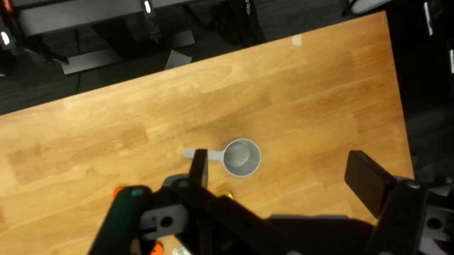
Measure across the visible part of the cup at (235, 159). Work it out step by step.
Physical size ≈ 8.5 cm
Edges: (229, 143), (243, 177)
Size in the image = √((243 - 229)² + (177 - 143)²) = 37 px
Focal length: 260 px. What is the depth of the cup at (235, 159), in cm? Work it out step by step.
Distance = focal length · physical size / size in the image = 260 · 8.5 / 37 = 59.7 cm
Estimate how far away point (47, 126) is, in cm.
52.5
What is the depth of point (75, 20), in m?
0.462
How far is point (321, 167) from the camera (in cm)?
67.2
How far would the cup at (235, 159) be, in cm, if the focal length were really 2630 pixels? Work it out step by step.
Distance = focal length · physical size / size in the image = 2630 · 8.5 / 37 = 604.2 cm
